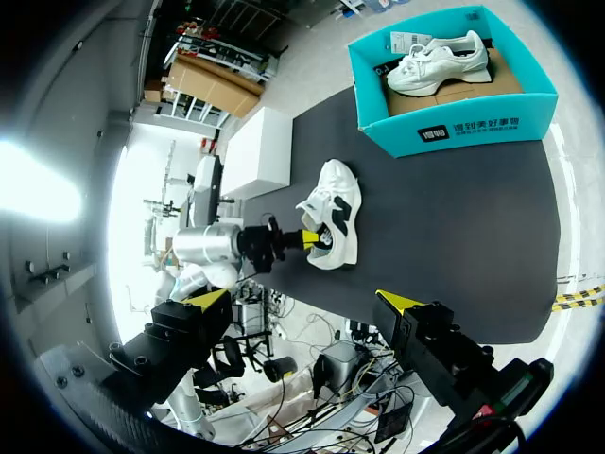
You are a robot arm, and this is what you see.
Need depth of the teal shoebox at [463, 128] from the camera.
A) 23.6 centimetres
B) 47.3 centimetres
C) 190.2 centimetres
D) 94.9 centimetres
A) 23.6 centimetres
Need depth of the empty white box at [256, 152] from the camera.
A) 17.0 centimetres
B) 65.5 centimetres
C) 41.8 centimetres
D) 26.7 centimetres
B) 65.5 centimetres
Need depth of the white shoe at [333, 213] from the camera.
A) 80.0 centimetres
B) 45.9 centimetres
B) 45.9 centimetres
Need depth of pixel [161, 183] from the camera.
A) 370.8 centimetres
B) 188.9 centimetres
A) 370.8 centimetres
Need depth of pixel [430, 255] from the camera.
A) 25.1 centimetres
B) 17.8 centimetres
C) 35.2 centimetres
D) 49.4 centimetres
C) 35.2 centimetres
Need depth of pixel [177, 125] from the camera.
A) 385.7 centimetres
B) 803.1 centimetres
A) 385.7 centimetres
